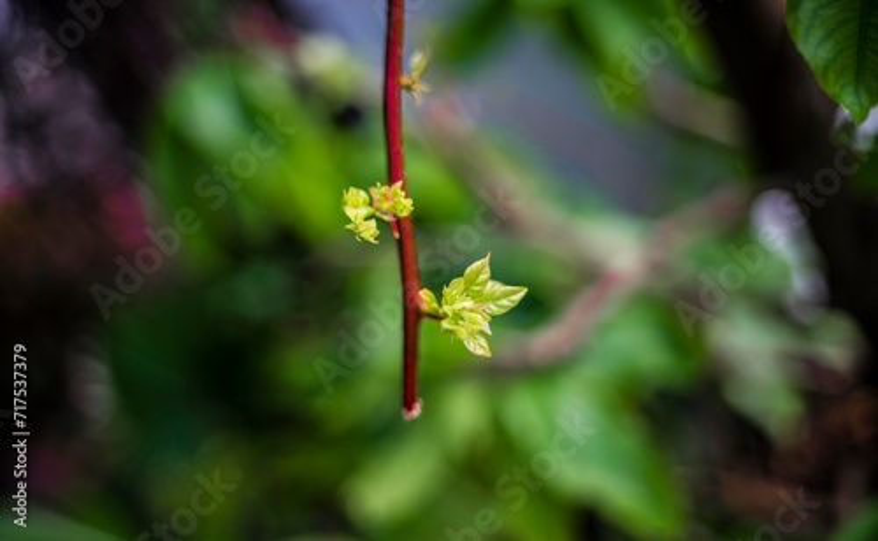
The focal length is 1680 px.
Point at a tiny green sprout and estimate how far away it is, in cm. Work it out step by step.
Location: (473, 304)
Endpoints: (443, 325), (518, 287)
Apparent size = √((518 - 443)² + (325 - 287)²) = 84 px
Physical size ≈ 1.8 cm
Depth = focal length · physical size / apparent size = 1680 · 1.8 / 84 = 36.0 cm
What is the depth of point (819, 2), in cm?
36.7
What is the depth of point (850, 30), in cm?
37.0
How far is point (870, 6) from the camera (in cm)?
36.9
